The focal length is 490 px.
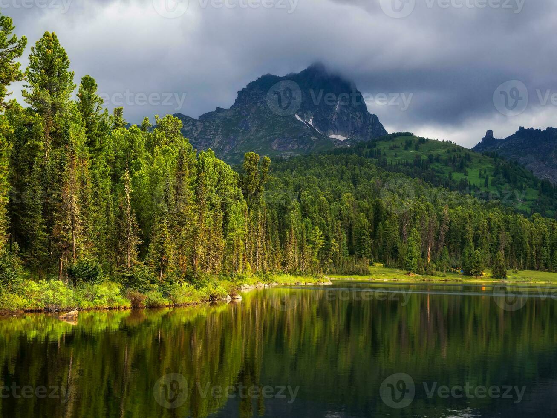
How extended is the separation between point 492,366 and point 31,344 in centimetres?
3549

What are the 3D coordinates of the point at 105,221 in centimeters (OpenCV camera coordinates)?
(-2819, 205, 7975)

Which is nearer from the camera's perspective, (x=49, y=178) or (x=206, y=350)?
(x=206, y=350)

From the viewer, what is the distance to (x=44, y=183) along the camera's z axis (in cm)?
6700

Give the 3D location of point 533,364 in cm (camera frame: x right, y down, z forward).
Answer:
(2099, 1277, 4025)

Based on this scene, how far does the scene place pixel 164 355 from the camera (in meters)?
36.3

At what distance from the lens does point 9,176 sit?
7169cm

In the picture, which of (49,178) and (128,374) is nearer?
(128,374)

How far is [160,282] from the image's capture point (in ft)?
239

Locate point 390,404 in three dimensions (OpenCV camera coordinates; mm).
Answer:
(6261, 10939, 27344)

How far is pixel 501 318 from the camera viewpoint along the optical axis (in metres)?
72.9

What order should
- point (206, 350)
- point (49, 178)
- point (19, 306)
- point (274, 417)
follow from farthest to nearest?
point (49, 178) → point (19, 306) → point (206, 350) → point (274, 417)

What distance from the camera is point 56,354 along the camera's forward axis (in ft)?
111

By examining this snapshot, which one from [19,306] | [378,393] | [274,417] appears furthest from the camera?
[19,306]

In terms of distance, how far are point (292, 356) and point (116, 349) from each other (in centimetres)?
1354

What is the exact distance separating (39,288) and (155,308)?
17644 millimetres

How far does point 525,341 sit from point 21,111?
74037mm

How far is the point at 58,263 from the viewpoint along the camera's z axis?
68.4m

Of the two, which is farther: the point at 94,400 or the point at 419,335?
the point at 419,335

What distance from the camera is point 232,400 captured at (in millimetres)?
26969

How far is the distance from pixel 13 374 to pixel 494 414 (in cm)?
2723

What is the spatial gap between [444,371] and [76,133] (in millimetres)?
65799

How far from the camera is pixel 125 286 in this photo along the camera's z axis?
227ft
